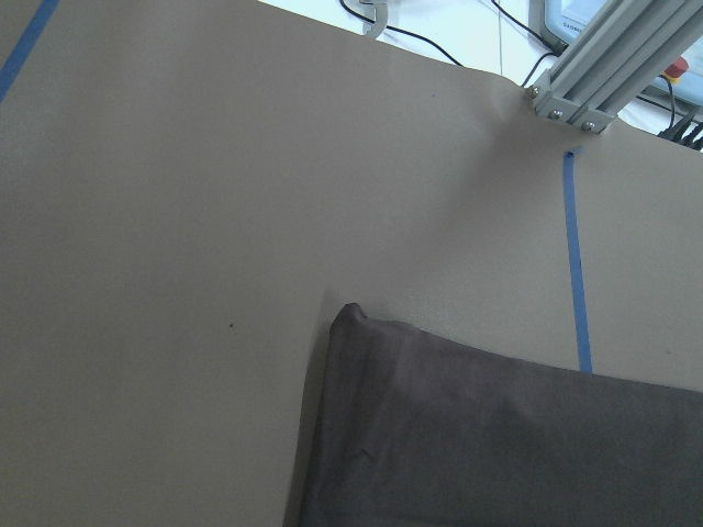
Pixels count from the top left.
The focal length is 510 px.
Give me the direct distance from the surface at (650, 378) to the surface at (258, 459).
A. 27.3 centimetres
B. 47.9 centimetres

A

how far between the surface at (454, 158) and the surface at (24, 201)
A. 28.3 centimetres
B. 14.3 centimetres
C. 55.8 centimetres
D. 7.3 centimetres

A

depth from camera for the surface at (390, 244)
A. 59.2 centimetres
B. 19.4 centimetres
C. 103.5 centimetres
D. 33.9 centimetres

D

